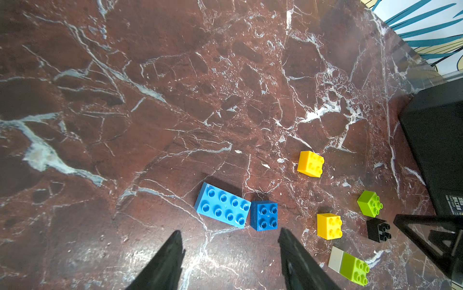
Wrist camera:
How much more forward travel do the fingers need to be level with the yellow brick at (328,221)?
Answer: 0.116m
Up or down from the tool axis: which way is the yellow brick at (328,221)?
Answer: down
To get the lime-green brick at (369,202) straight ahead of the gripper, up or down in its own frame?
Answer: down
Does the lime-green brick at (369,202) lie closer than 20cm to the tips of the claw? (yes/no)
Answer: no
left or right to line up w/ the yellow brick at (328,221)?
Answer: right
